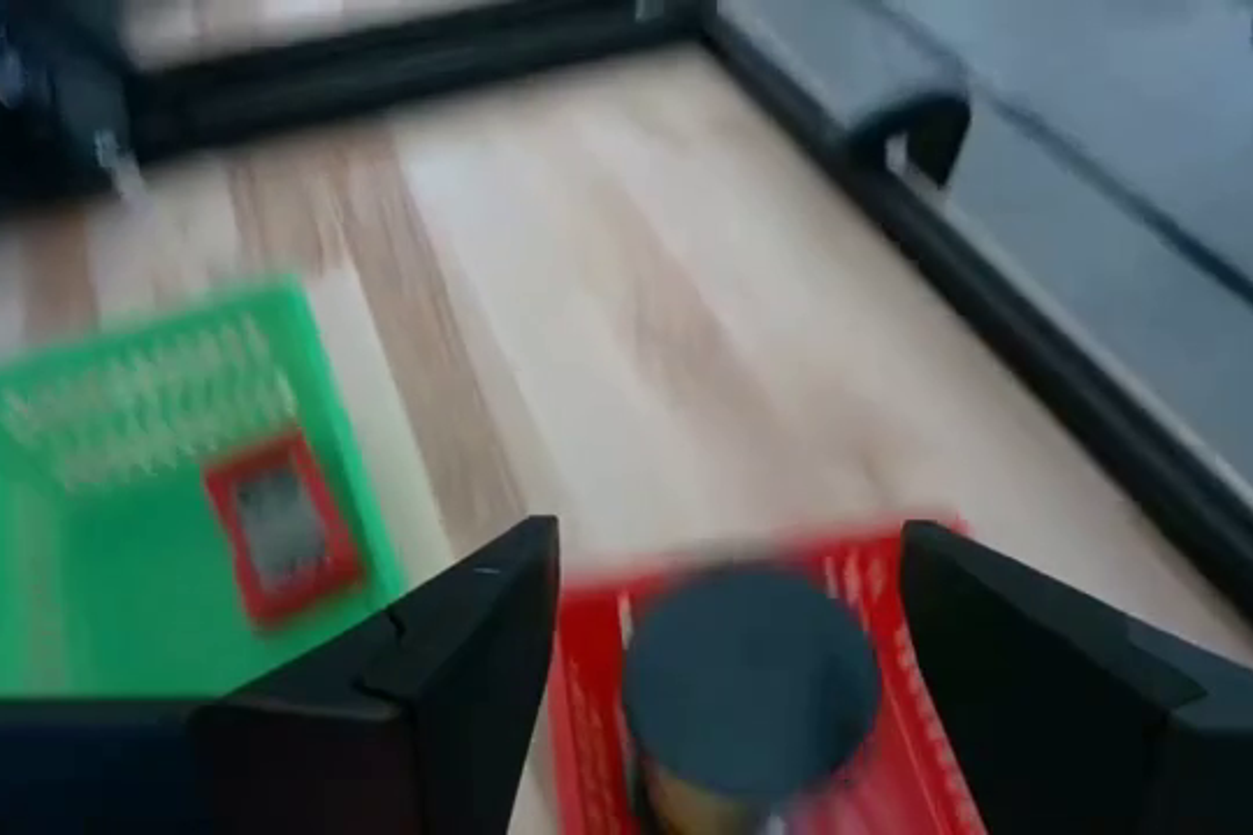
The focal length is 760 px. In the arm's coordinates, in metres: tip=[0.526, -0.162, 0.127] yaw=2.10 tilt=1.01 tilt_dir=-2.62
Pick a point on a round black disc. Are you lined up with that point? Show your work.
Round black disc: pixel (745, 673)
Spot straight below the gripper: (714, 637)
Error right in the picture ≈ 0.005 m
Error up in the picture ≈ -0.007 m
Picture right, in the arm's axes = (cos(yaw), sin(yaw)) = (cos(2.10), sin(2.10)) = (-0.505, 0.863)
Picture up, in the arm's axes = (-sin(yaw), cos(yaw)) = (-0.863, -0.505)
Move = error right * picture right + error up * picture up = 0.005 * (-0.505, 0.863) + (-0.007) * (-0.863, -0.505) = (0.004, 0.008) m
Goal = tip + move = (0.526, -0.162) + (0.004, 0.008) = (0.530, -0.154) m
Distance to move = sqrt(0.004^2 + 0.008^2) = 0.009 m
Lined up (within 0.02 m)? 0.009 < 0.02, so yes
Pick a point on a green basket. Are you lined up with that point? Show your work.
Green basket: pixel (105, 502)
Spot straight below the gripper: (714, 637)
Error right in the picture ≈ -0.201 m
Error up in the picture ≈ 0.083 m
Picture right, in the arm's axes = (cos(yaw), sin(yaw)) = (cos(2.10), sin(2.10)) = (-0.505, 0.863)
Picture up, in the arm's axes = (-sin(yaw), cos(yaw)) = (-0.863, -0.505)
Move = error right * picture right + error up * picture up = -0.201 * (-0.505, 0.863) + 0.083 * (-0.863, -0.505) = (0.030, -0.215) m
Goal = tip + move = (0.526, -0.162) + (0.030, -0.215) = (0.556, -0.377) m
Distance to move = sqrt(0.030^2 + (-0.215)^2) = 0.217 m
Lined up (within 0.02 m)? 0.217 >= 0.02, so no
